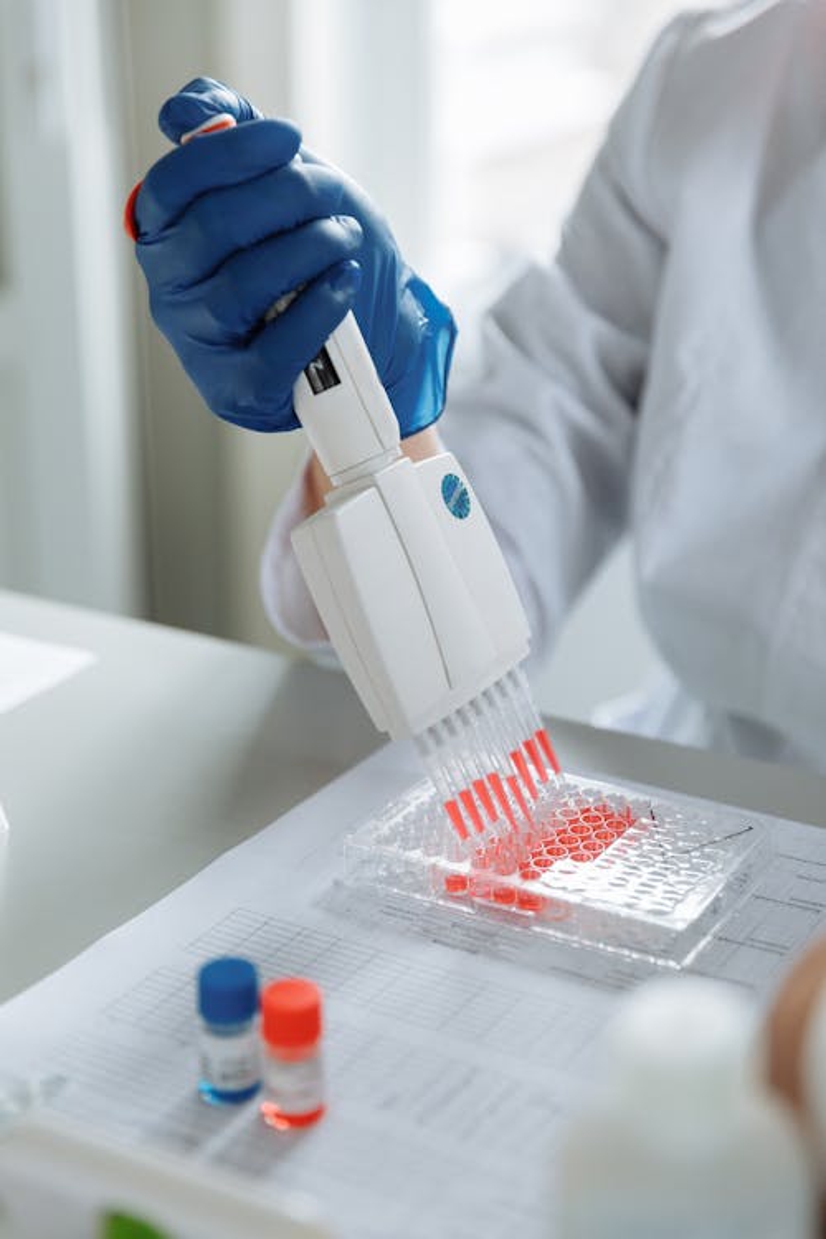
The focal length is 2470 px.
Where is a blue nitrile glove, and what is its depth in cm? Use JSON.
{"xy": [266, 253], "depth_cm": 87.1}
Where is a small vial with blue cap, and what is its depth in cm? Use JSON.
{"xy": [228, 1031], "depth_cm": 71.9}
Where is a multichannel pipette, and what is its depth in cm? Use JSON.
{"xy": [415, 595], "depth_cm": 84.2}
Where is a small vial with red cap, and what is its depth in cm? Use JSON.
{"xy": [293, 1054], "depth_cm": 71.1}
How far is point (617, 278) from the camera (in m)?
1.18
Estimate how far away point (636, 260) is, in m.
1.16
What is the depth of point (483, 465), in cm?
115.6
